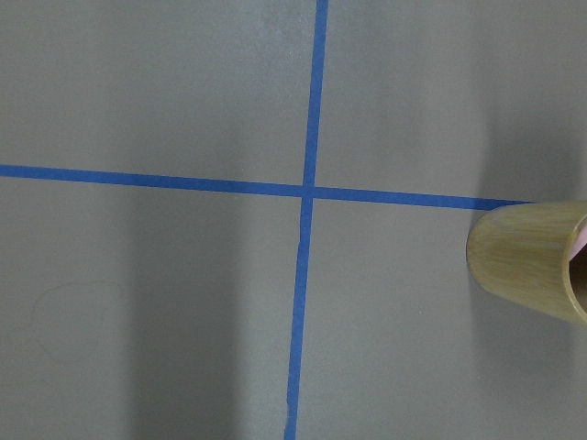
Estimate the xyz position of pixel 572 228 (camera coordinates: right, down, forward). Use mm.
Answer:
(160, 6, 243)

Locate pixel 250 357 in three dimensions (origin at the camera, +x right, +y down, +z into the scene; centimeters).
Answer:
(-3.8, 12.1, 36.7)

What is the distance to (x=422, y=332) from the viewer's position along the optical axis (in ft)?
1.206

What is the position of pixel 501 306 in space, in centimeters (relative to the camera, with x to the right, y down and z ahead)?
(17.9, 7.6, 36.8)

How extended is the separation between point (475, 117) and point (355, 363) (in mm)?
236

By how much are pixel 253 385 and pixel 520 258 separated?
0.775ft

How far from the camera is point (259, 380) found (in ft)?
1.206

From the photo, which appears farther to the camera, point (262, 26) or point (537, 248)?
point (262, 26)

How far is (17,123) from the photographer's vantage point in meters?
0.365

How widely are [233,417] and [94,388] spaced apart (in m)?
0.124

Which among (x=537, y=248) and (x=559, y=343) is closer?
(x=537, y=248)

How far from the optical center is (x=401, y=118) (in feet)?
1.198

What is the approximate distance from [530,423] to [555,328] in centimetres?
8.6

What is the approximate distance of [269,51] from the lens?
0.365 m

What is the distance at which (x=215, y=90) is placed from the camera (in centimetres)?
36.5

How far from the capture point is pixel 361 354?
36.8 centimetres

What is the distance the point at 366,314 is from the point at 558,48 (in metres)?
0.284

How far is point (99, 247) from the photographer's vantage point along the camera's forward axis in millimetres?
367

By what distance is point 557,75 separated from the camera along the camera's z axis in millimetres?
365

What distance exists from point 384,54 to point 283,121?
0.104 m
